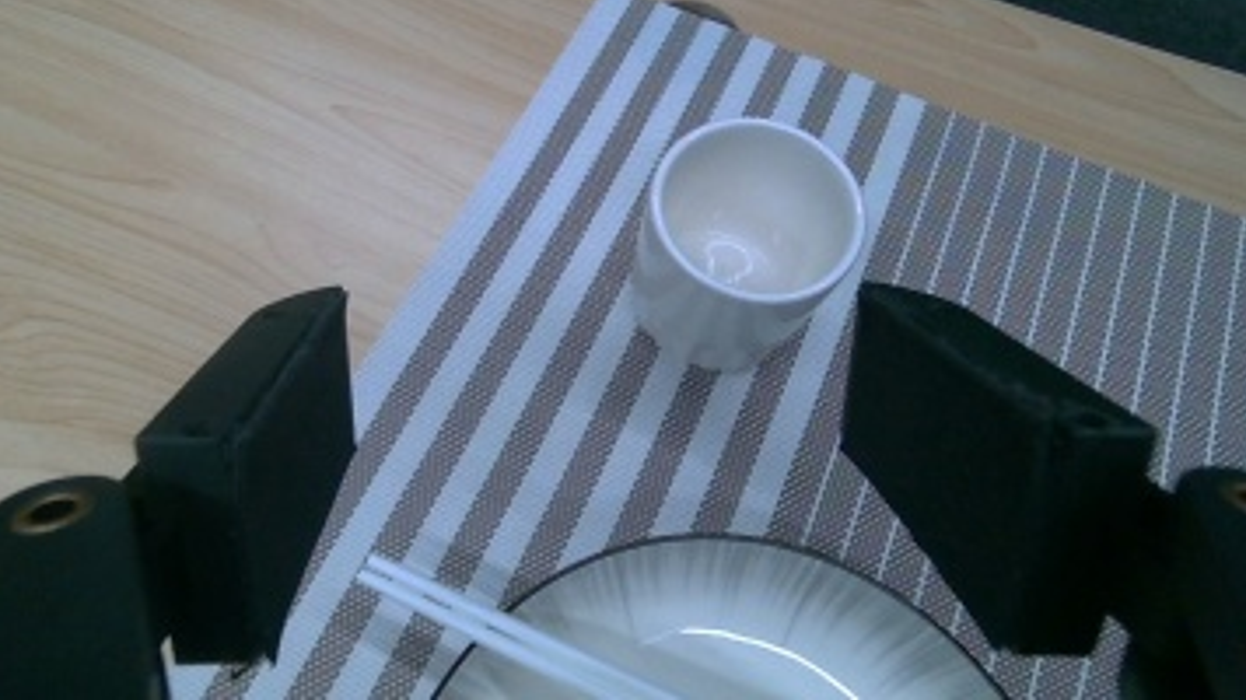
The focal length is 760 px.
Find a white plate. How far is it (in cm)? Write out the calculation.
Pixel: (729, 617)
Opposite edges: (523, 617), (925, 617)
Size in the image = 925 - 523 = 402 px
Physical size ≈ 11.5 cm
Distance = focal length * physical size / size in the image = 760 * 11.5 / 402 = 21.7 cm
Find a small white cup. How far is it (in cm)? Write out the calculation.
Pixel: (754, 204)
Opposite edges: (652, 335), (817, 140)
Size in the image = sqrt((817 - 652)^2 + (335 - 140)^2) = 255 px
Physical size ≈ 8.3 cm
Distance = focal length * physical size / size in the image = 760 * 8.3 / 255 = 24.7 cm
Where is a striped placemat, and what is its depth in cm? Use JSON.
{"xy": [554, 446], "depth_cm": 26.5}
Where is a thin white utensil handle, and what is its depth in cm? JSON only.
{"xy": [533, 649], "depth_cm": 20.5}
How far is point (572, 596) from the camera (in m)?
0.218
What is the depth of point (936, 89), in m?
0.329
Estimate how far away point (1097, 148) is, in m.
0.316
